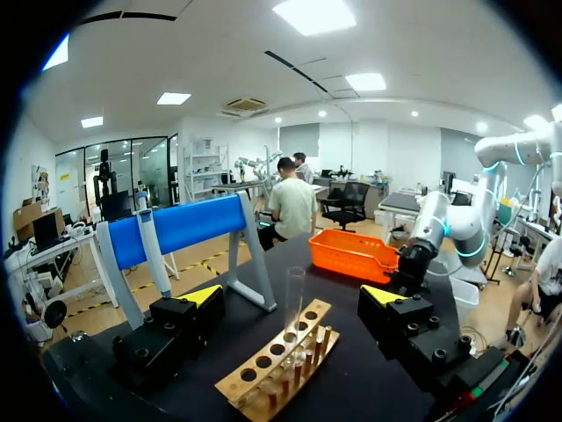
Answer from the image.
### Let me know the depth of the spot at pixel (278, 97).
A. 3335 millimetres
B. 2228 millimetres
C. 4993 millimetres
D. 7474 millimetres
A.

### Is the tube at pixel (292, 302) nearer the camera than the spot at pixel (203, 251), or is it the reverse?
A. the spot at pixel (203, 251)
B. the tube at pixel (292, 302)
B.

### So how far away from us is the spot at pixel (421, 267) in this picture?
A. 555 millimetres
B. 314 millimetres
B.

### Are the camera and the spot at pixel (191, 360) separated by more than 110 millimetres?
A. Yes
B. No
A.

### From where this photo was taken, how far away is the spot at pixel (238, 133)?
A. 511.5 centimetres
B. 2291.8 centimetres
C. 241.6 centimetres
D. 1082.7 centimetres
A.

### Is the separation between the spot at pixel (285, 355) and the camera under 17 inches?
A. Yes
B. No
A.

